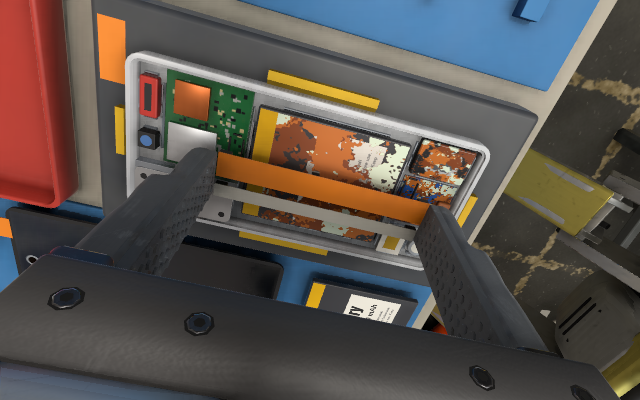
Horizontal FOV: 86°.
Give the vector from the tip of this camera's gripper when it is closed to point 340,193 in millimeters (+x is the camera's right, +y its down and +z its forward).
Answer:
(8, -2, -3)

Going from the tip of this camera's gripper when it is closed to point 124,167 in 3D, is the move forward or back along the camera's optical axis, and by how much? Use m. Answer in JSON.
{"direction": "forward", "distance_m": 0.021}

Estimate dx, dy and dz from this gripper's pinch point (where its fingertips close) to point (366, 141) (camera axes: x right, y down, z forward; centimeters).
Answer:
(2.1, -2.6, 0.6)

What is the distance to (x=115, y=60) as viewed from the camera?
0.488 ft

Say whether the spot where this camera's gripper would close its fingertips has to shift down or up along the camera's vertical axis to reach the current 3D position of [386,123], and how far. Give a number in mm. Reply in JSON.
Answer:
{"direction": "up", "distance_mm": 33}

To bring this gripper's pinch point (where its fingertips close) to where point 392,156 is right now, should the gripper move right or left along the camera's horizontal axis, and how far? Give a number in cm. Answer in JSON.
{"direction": "right", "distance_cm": 3.3}

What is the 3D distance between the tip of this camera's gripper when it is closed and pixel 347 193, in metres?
0.012

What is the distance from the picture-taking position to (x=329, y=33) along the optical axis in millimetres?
162

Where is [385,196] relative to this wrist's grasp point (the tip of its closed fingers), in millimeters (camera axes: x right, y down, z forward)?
(28, 0, -3)

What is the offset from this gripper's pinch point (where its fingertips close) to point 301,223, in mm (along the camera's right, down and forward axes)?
(-10, 13, 29)

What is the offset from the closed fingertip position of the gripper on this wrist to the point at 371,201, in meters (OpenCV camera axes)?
(0.022, 0.002, -0.002)

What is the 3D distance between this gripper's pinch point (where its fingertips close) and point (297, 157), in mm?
25

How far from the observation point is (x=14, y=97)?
17.5cm

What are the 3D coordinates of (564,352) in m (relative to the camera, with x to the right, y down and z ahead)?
(0.316, 0.197, 0.448)

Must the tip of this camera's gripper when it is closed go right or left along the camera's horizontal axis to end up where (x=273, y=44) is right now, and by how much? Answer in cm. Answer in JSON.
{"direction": "left", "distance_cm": 2.0}

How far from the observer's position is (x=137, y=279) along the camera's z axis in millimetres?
61

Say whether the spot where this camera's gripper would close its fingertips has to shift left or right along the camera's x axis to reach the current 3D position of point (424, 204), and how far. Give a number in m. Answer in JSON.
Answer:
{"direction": "right", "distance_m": 0.045}

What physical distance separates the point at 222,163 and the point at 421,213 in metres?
0.089
